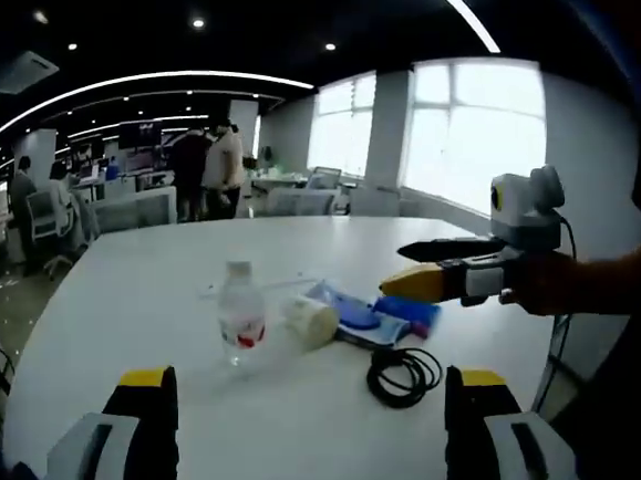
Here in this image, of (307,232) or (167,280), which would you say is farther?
(307,232)

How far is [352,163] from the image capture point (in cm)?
362.3

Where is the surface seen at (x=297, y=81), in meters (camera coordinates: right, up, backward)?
(-0.465, 3.134, -3.849)

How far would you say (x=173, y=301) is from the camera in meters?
0.42

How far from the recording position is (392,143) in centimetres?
278.7

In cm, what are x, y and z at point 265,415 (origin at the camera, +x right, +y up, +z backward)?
(-7.1, -21.7, -22.8)

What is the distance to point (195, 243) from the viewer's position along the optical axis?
713mm

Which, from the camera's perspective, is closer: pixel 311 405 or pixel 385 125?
pixel 311 405

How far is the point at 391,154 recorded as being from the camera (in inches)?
111.65

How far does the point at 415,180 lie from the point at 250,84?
13.534ft

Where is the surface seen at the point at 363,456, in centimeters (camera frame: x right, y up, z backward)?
(4.8, -24.4, -17.9)

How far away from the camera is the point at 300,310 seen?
1.262 feet

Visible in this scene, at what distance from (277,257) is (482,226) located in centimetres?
207.9

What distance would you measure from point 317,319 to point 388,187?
2.88 meters

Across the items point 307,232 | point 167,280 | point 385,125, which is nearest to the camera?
point 167,280

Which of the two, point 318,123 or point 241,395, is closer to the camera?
point 241,395

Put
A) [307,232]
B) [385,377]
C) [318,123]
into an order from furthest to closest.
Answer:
[318,123] → [307,232] → [385,377]

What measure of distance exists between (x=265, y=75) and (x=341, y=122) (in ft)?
5.71

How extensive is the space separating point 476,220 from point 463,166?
0.60 m

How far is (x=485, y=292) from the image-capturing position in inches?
5.36

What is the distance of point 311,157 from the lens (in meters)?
4.59

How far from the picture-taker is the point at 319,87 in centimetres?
403.2

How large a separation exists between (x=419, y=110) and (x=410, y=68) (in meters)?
0.64
